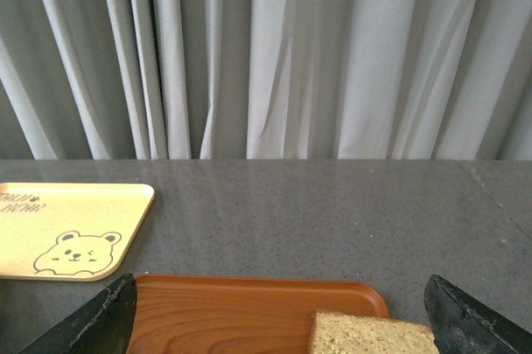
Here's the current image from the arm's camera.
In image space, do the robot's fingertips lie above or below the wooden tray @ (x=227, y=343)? Above.
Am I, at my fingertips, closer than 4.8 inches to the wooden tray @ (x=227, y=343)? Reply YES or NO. NO.
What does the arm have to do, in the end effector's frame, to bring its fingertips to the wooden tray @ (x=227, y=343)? Left: 1.3 inches; down: 9.0 inches; forward: 6.3 inches.
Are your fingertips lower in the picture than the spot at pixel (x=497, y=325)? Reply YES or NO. NO.
